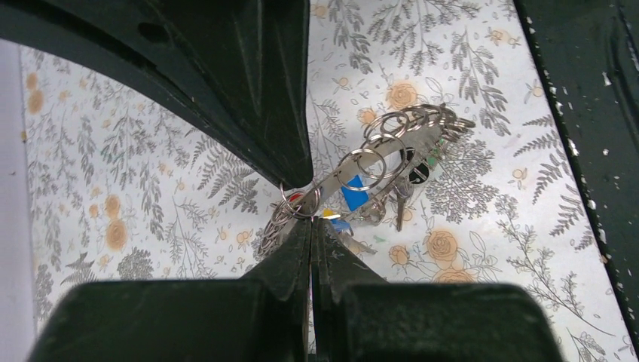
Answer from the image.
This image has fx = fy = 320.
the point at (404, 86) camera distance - 31.9cm
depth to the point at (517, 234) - 27.5cm
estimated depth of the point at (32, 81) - 53.5cm
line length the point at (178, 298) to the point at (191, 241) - 39.3cm
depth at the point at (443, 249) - 29.4cm
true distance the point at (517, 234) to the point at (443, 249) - 6.2cm
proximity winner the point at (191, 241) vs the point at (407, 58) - the point at (407, 58)
